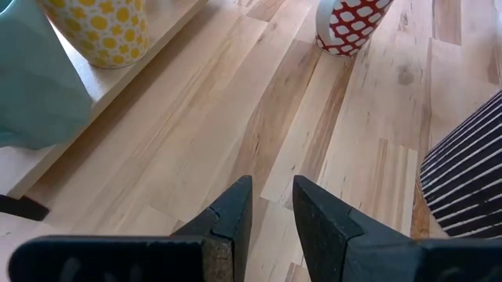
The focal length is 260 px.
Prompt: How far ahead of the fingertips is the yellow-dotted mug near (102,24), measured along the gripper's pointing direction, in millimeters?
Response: About 123 mm

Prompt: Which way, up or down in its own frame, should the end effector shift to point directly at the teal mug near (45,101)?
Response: Up

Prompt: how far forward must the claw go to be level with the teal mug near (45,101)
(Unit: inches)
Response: About 2.9 in

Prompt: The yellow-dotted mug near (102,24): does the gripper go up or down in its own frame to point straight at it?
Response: Up

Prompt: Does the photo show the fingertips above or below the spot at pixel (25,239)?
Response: Above

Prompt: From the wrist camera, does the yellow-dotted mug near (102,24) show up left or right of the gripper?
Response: Left

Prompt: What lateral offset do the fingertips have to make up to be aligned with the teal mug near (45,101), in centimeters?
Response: Left 15.2 cm

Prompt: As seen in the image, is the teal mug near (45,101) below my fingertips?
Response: No

